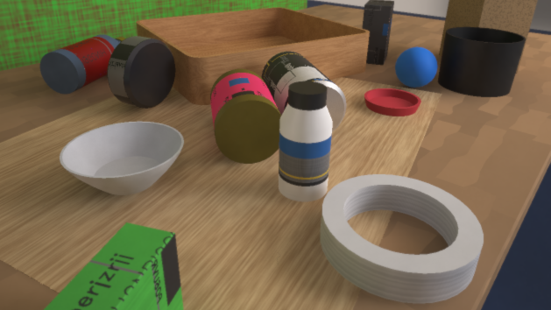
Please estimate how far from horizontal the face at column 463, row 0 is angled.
90 degrees.
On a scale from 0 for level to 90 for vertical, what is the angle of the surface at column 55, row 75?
90 degrees.
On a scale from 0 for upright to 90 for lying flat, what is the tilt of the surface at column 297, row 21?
0 degrees.
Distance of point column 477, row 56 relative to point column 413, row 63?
8.2 cm.
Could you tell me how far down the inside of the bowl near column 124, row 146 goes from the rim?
2.6 cm.
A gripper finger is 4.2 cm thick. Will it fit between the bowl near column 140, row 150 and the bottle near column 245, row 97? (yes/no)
No.
